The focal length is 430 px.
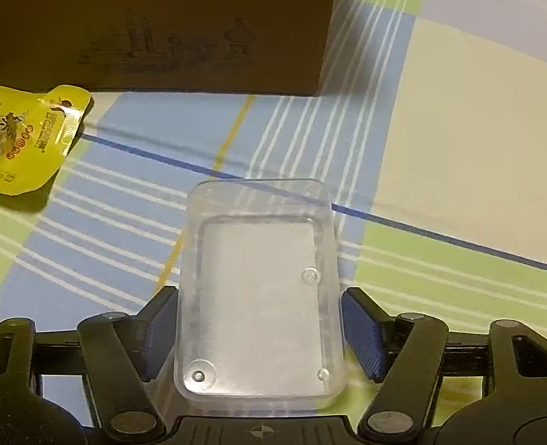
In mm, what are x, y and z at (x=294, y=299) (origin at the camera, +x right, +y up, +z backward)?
(7, -27, -150)

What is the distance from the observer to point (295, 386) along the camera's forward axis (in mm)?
133

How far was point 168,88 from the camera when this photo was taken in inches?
8.86

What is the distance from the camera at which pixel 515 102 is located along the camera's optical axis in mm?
241

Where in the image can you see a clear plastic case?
(259, 289)

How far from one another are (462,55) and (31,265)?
0.283m

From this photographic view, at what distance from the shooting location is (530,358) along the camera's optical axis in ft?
0.250

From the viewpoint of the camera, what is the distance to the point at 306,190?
7.82 inches

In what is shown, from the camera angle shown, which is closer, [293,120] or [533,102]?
[293,120]

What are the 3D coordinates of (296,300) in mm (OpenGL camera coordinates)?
(8, -27, -150)

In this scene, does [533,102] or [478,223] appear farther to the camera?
[533,102]

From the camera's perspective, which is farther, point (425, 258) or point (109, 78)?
point (109, 78)

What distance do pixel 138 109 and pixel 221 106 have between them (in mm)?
45

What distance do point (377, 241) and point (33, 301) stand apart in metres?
0.153

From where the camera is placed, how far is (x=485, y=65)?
0.256m

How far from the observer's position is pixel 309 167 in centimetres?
20.8

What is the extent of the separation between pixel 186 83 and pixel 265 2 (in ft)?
0.220

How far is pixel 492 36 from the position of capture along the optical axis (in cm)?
27.4
